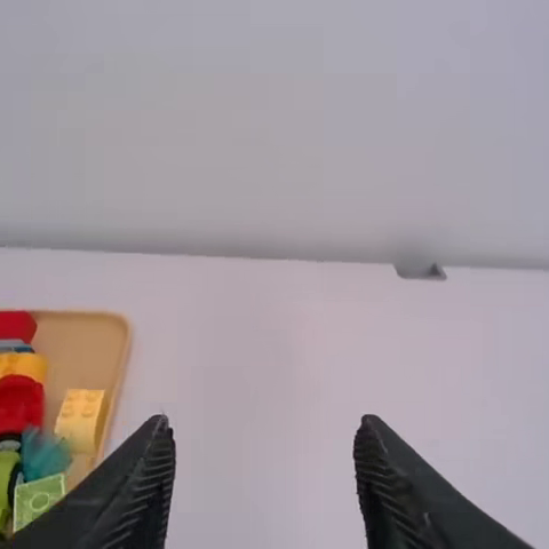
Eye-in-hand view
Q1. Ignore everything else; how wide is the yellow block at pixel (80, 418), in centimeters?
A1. It measures about 3.6 cm.

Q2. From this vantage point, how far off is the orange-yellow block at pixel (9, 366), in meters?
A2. It's 0.391 m away.

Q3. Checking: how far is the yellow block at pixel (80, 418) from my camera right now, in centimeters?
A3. Its depth is about 36.0 cm.

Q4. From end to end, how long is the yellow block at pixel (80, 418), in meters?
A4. It's 0.053 m long.

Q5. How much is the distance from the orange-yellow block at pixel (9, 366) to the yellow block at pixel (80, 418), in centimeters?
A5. About 8.8 cm apart.

